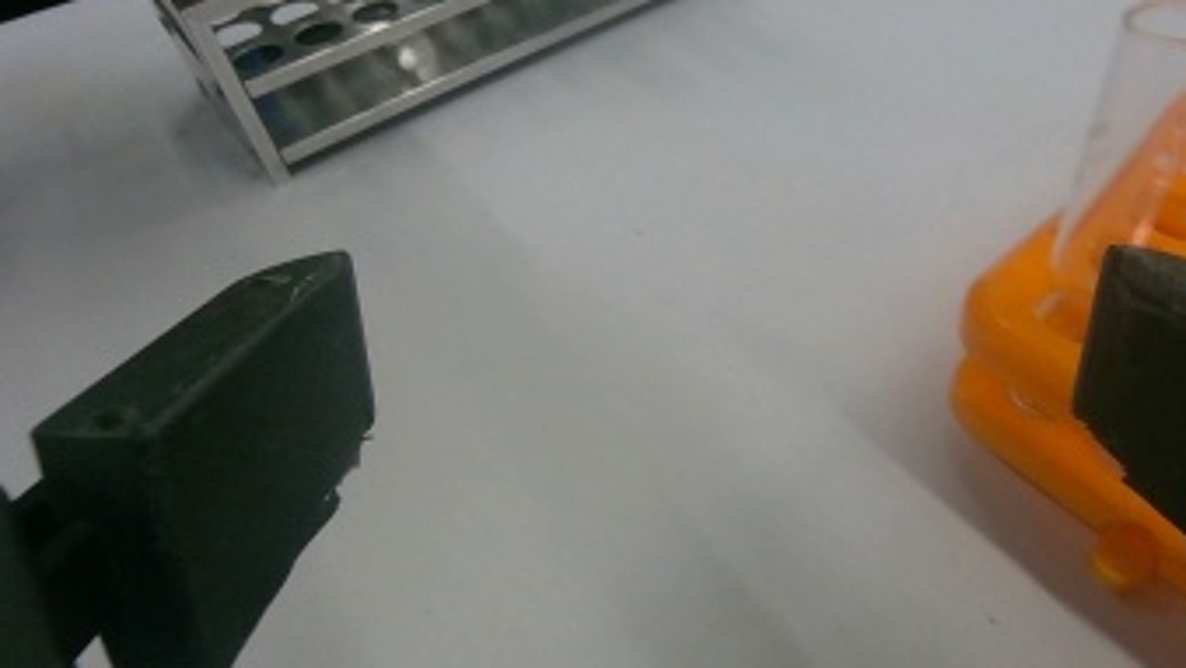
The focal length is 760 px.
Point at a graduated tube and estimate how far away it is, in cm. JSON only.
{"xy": [1177, 33], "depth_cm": 11.8}
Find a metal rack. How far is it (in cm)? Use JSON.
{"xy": [330, 22], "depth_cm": 29.5}
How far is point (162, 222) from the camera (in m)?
0.286
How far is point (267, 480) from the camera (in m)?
0.070
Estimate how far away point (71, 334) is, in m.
0.248
